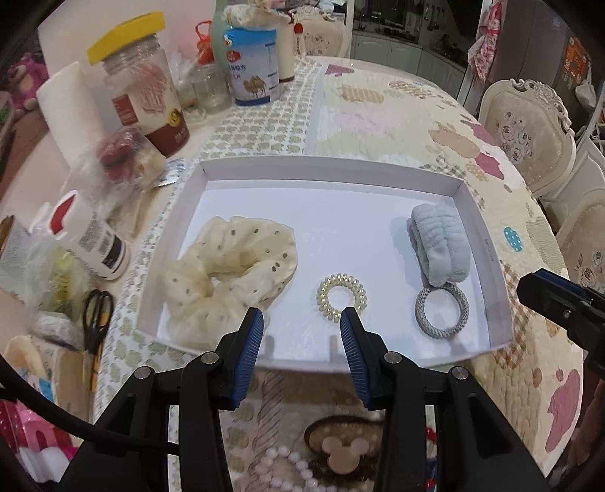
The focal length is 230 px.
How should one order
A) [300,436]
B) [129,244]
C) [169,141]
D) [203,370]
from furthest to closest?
[169,141] > [129,244] > [300,436] > [203,370]

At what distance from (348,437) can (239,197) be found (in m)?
0.26

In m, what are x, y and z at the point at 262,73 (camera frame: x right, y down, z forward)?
(-0.074, -0.338, 0.335)

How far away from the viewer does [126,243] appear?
8.78 inches

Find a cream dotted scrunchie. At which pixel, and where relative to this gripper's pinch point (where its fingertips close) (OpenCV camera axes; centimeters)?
(231, 273), offset (-5.8, -2.0, 5.4)

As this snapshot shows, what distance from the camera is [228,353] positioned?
8.2 cm

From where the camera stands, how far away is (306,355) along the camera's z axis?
17.3cm

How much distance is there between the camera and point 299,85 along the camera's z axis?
1.458 feet

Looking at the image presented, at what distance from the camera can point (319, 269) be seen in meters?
0.21

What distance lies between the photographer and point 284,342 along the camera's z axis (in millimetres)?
179

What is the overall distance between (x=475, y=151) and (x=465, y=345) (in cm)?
38.4

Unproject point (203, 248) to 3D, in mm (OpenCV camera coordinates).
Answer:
(-83, -5, 185)

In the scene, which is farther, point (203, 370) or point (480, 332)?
point (480, 332)

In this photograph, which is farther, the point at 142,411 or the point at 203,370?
the point at 203,370

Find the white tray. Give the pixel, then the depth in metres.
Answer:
(329,172), 0.258 metres

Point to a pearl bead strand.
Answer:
(287, 460)

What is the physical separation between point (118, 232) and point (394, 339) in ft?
1.09

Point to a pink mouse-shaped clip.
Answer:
[342,458]

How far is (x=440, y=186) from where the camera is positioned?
251 mm

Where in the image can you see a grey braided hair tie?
(441, 312)

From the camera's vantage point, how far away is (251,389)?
16.1 centimetres

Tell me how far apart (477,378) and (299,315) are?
187mm

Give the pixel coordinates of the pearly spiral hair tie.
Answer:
(341, 297)
